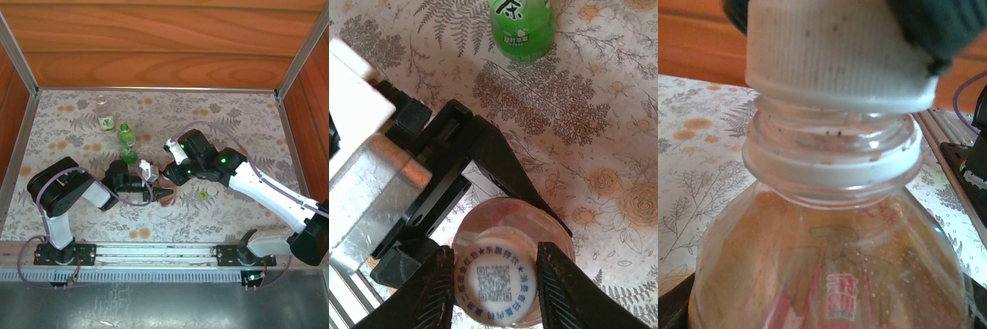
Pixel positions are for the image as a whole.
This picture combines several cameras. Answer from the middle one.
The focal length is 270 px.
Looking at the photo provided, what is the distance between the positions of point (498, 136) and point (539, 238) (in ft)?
0.186

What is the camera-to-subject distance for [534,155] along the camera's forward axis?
0.284 m

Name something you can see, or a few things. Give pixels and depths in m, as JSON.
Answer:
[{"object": "white cap", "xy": [497, 286], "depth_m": 0.090}, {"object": "green bottle", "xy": [521, 29], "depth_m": 0.249}]

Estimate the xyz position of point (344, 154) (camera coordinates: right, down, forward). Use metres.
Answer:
(-0.048, -0.003, 0.085)

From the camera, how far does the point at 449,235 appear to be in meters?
0.293

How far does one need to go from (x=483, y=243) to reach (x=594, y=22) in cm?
29.3

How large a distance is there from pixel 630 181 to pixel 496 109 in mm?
157

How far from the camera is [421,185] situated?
8.4 cm

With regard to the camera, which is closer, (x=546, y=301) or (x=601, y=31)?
(x=546, y=301)

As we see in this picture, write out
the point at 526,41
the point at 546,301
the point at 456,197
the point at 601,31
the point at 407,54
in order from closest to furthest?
the point at 546,301 < the point at 456,197 < the point at 526,41 < the point at 601,31 < the point at 407,54

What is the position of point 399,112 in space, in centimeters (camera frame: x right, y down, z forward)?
(-3.2, -1.7, 9.0)

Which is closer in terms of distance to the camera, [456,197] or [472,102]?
[456,197]

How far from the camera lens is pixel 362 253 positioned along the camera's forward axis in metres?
0.080

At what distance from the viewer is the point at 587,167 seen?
0.270m

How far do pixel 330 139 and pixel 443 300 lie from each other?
4.96 inches

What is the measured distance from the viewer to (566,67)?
29.2 cm

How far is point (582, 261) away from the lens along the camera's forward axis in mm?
257

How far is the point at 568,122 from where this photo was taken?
282mm
